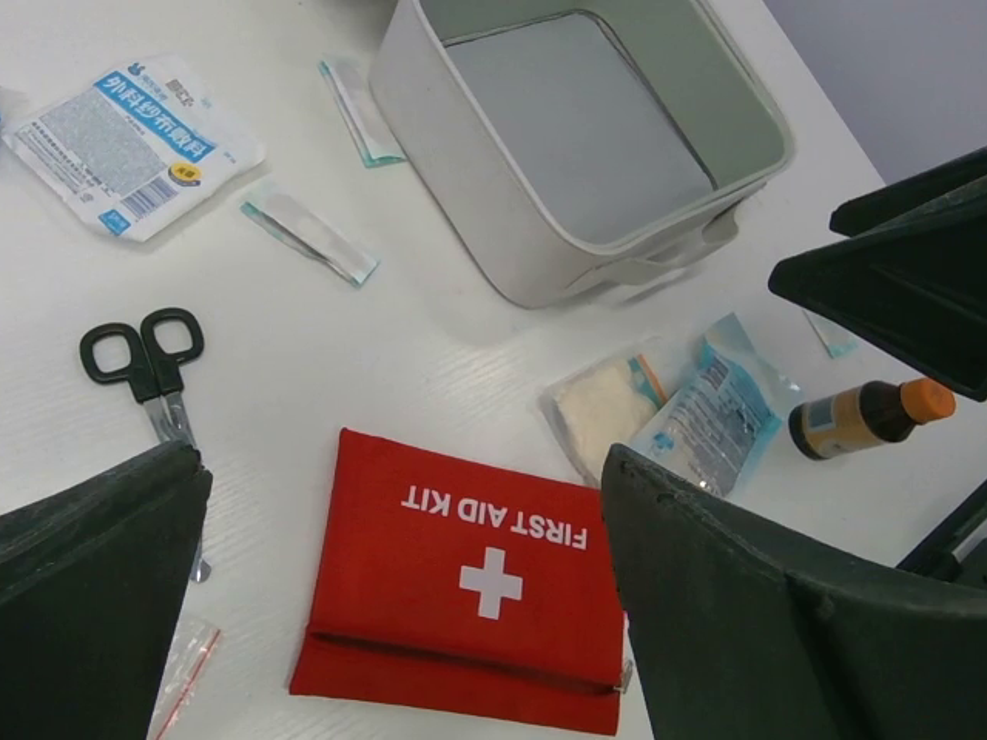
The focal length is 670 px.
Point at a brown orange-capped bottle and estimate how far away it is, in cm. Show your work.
Pixel: (867, 417)
Edge pixels: (865, 384), (879, 444)
Apparent size = √((879 - 865)² + (444 - 384)²) = 62 px
True size ≈ 4.2 cm
Distance = focal length · true size / apparent size = 670 · 4.2 / 62 = 45.4 cm
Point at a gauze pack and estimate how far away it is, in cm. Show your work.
Pixel: (131, 147)
Edge pixels: (59, 195), (207, 94)
Apparent size = √((207 - 59)² + (195 - 94)²) = 179 px
True size ≈ 10.7 cm
Distance = focal length · true size / apparent size = 670 · 10.7 / 179 = 40.1 cm
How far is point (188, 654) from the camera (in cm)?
32.1
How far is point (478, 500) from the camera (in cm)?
37.4
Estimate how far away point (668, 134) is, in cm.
55.6
